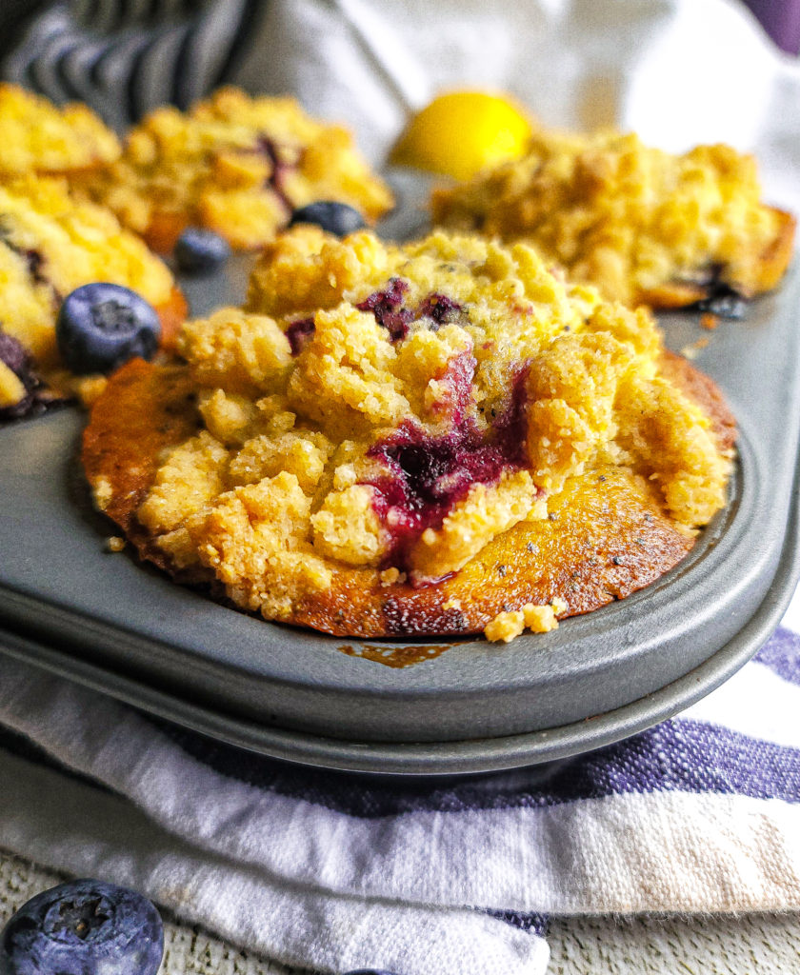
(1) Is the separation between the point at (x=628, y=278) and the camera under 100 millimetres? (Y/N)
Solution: N.
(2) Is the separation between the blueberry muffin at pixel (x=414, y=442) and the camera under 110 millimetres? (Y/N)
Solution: N.
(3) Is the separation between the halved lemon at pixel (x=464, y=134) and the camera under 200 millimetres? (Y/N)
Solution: N.
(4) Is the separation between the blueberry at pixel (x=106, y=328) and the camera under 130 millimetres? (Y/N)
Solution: N.
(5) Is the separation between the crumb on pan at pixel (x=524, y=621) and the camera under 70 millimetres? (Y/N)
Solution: N.
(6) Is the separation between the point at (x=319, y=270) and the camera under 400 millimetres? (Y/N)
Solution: Y.
